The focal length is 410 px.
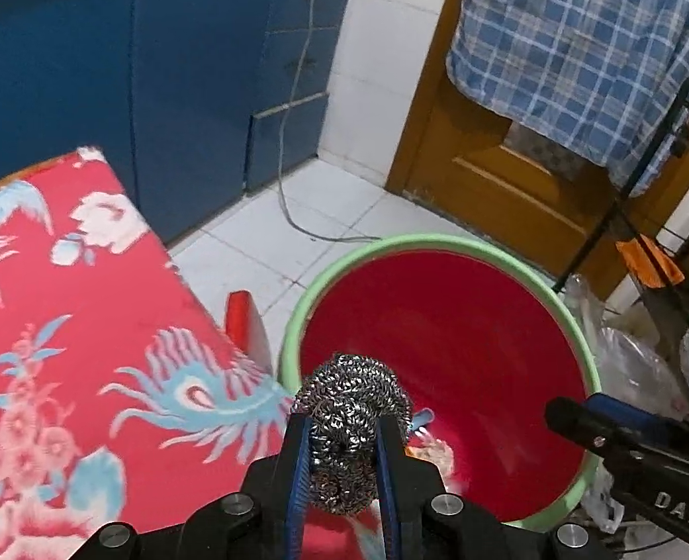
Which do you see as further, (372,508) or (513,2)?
(513,2)

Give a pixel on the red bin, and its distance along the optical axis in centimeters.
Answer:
(462, 371), 42.0 centimeters

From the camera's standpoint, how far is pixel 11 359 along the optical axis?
0.528 feet

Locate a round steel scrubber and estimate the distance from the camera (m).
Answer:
(353, 423), 0.119 m

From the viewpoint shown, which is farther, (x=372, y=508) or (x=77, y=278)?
(x=77, y=278)

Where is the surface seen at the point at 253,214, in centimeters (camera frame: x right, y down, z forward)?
(-26.1, -19.3, 115.5)

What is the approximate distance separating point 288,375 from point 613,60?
1143 mm

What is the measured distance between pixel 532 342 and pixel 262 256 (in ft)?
2.650

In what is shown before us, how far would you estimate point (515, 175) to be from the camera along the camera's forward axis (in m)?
1.159

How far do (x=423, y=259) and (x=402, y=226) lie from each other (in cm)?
95.3

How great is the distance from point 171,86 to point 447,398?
29.56 inches

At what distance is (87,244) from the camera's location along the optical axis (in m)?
0.228

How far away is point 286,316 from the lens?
3.029 feet

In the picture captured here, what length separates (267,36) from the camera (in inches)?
34.12

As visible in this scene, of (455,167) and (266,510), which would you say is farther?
(455,167)

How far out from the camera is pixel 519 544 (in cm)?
6.3

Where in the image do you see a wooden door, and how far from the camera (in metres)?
(495, 179), 1.198 metres

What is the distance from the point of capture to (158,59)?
63.5 centimetres

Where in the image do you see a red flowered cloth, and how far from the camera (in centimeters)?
(45, 344), 17.3 centimeters

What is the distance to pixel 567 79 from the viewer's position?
2.956 feet

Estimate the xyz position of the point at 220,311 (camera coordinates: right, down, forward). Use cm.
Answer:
(-28.0, 6.8, 89.0)
